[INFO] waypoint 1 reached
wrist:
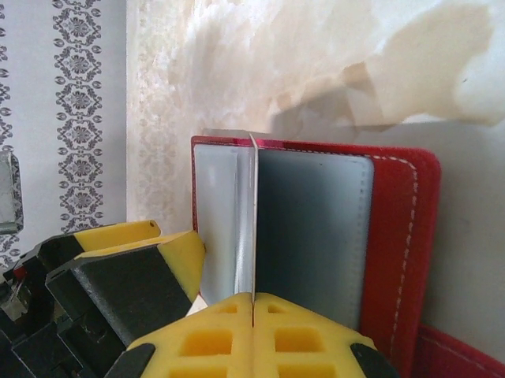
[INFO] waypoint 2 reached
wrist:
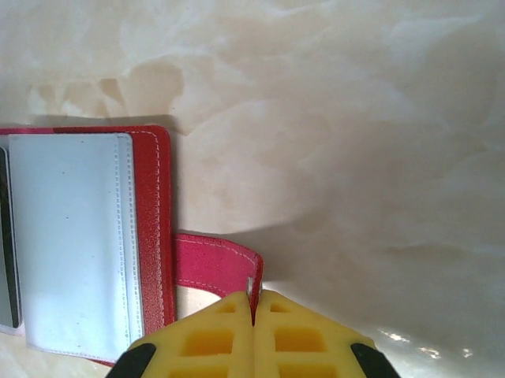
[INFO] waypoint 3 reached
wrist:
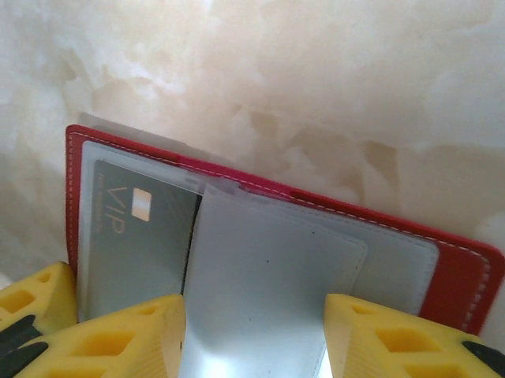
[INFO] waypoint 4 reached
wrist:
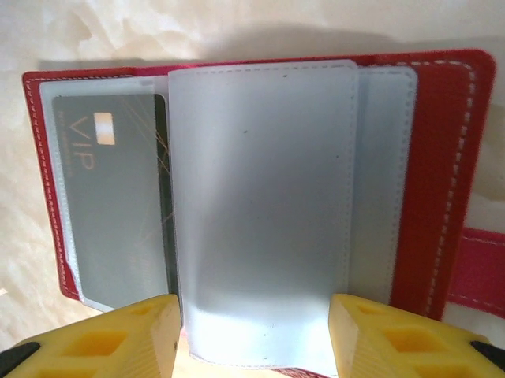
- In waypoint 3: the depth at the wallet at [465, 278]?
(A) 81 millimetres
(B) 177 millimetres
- (A)
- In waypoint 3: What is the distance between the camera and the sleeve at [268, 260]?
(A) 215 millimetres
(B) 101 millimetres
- (B)
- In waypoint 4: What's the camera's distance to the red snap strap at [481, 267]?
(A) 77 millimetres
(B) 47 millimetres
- (A)
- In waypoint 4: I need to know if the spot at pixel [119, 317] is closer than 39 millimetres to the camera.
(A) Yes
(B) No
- (B)
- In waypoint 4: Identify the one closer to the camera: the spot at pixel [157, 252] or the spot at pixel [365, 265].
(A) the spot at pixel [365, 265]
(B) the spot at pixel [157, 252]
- (A)
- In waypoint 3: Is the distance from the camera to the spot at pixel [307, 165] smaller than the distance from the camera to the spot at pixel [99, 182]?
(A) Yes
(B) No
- (A)
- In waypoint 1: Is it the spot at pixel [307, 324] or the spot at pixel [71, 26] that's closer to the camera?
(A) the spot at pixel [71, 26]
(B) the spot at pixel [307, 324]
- (B)
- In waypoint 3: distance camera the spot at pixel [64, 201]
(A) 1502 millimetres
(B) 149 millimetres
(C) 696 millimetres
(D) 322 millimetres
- (B)
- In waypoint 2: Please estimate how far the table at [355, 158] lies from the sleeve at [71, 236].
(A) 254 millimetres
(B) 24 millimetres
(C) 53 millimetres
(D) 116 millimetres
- (D)
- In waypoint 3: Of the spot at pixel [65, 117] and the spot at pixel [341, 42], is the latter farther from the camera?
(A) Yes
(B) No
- (B)
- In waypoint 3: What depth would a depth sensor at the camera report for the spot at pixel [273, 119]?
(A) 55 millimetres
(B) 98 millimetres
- (B)
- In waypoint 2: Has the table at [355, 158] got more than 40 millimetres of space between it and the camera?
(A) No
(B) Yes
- (B)
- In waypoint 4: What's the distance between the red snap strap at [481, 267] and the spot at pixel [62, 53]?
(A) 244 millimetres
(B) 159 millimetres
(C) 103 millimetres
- (B)
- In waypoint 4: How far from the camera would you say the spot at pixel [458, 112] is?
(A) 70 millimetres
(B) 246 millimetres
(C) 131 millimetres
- (A)
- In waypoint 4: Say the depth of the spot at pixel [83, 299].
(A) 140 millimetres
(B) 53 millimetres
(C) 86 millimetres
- (A)
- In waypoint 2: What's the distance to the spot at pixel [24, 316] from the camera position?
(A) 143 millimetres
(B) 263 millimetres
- (A)
